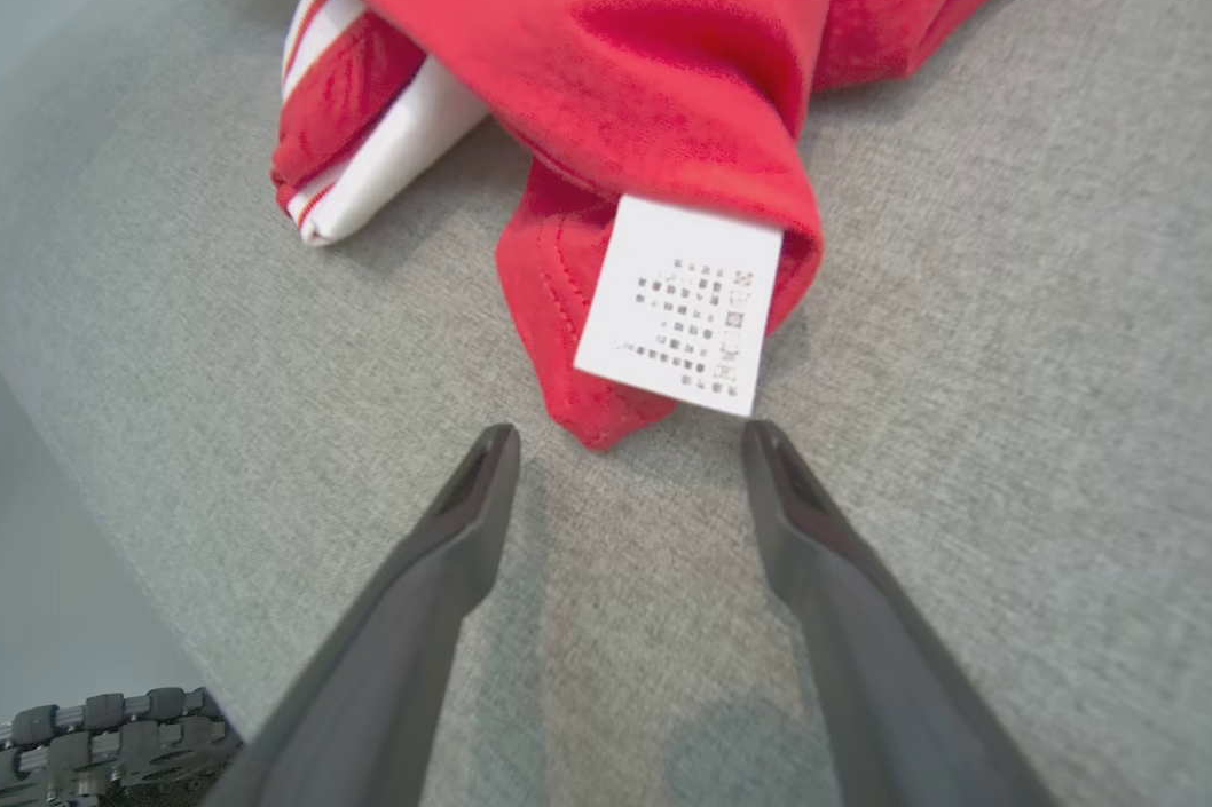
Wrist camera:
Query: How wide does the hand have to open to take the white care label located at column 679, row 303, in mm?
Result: Probably around 27 mm.
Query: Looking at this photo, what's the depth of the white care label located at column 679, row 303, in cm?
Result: 8.7 cm, roughly.
